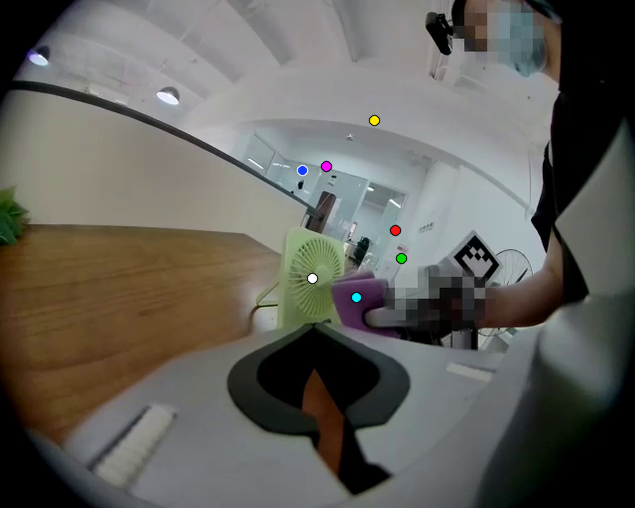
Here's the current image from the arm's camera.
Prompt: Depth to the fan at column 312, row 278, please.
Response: About 0.21 m from the camera.

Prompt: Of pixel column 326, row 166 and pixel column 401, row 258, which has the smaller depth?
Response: Pixel column 401, row 258, by the look of it.

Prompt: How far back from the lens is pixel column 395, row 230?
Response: Maybe 3.11 m.

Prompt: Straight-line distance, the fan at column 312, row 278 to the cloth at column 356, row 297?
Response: It's about 0.07 m.

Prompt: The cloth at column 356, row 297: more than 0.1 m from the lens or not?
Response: Yes.

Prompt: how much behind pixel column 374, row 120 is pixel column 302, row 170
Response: Depth difference is 2.48 m.

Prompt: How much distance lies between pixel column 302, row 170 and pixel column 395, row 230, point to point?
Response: That's roughly 2.90 m.

